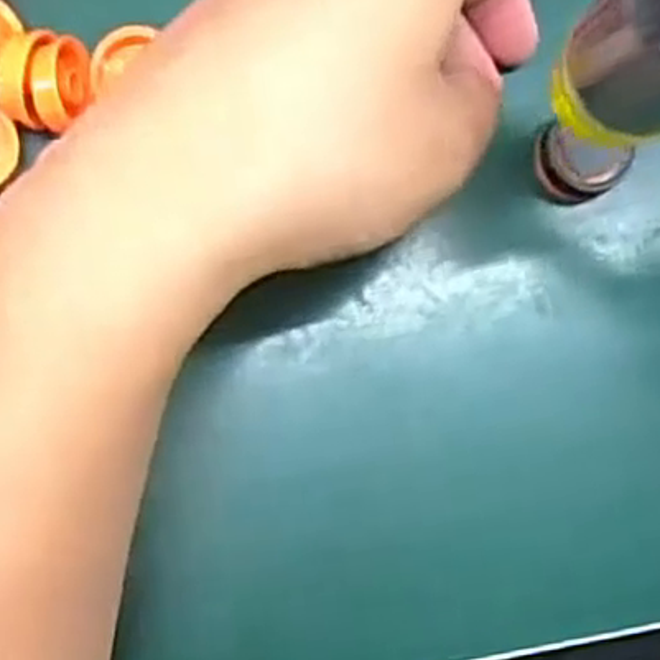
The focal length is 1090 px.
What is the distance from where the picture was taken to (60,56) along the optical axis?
299 mm

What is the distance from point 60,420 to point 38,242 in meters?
0.038

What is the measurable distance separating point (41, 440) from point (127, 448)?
27 millimetres

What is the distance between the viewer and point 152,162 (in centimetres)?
22.9

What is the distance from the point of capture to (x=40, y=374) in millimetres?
223

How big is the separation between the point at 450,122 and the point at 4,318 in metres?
0.106

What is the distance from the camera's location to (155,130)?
0.230 m

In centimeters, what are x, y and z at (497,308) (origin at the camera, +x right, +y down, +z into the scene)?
(4.9, -0.6, 32.3)

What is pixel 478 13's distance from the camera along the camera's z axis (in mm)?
316

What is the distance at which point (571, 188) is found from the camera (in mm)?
322

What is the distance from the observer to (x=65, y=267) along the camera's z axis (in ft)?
0.743

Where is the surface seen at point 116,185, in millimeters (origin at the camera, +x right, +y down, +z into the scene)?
(-45, -30, 229)

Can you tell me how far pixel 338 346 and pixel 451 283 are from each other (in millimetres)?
38

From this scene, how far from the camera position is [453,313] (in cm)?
32.2

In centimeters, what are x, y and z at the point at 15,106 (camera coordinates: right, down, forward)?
(-8.5, -6.0, 29.6)

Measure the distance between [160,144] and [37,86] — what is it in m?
0.083

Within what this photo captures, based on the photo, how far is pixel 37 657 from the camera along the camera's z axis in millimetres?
243

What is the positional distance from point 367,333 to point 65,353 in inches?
4.56
